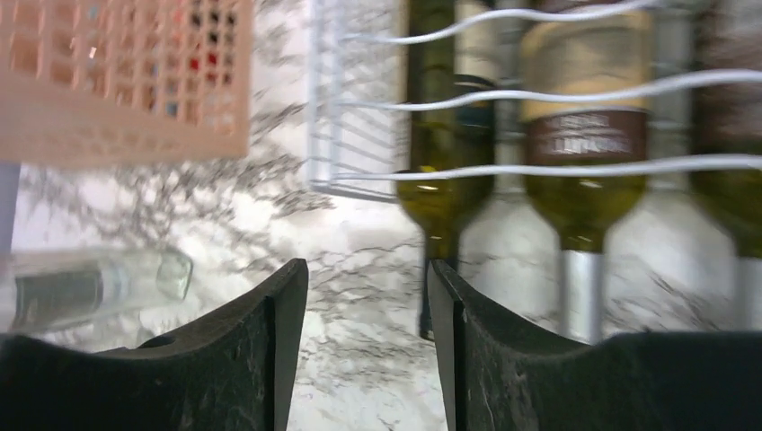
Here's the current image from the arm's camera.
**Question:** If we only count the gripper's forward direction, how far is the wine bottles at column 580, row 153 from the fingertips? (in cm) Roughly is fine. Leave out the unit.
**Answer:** 9

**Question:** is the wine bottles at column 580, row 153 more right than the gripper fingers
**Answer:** Yes.

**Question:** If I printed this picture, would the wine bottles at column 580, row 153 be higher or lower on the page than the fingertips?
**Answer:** Higher.

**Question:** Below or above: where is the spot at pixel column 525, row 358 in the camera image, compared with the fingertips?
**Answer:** Below.

